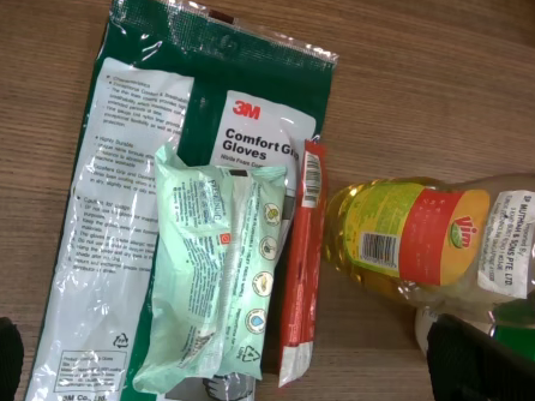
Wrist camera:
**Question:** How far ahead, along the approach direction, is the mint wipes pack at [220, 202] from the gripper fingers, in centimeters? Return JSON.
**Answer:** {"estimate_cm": 10.4}

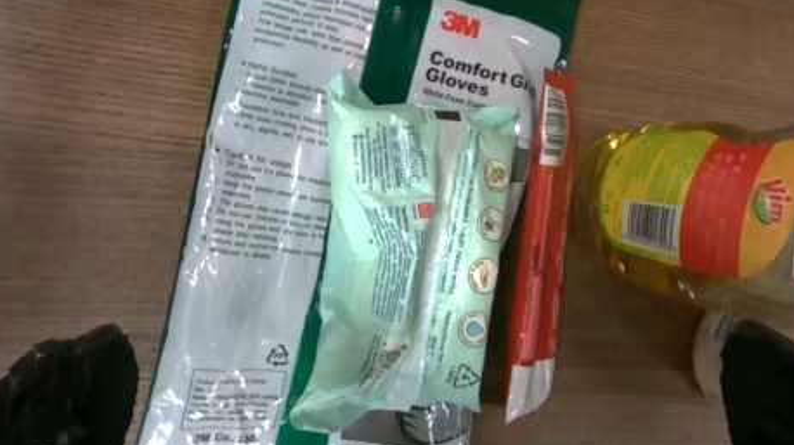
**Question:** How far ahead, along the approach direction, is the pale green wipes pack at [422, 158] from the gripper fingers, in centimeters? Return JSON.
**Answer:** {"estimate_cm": 10.4}

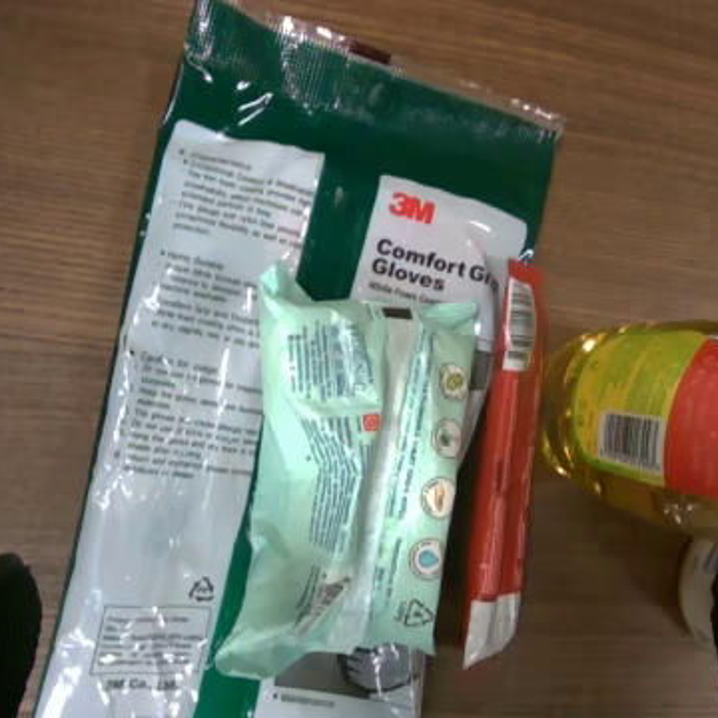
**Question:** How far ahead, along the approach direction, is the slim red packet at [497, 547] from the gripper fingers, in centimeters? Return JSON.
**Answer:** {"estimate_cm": 10.7}

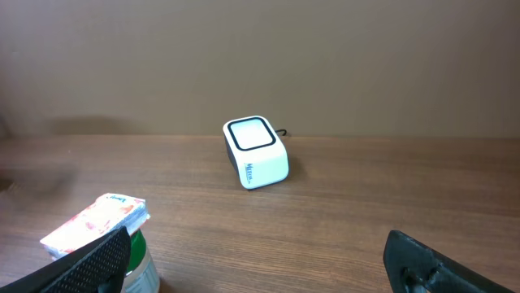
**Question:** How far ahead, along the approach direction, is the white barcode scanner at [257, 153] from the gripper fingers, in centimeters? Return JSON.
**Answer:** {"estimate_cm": 32.5}

